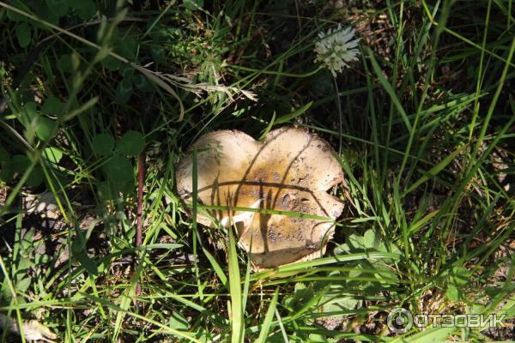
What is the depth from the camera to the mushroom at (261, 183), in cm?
60.9
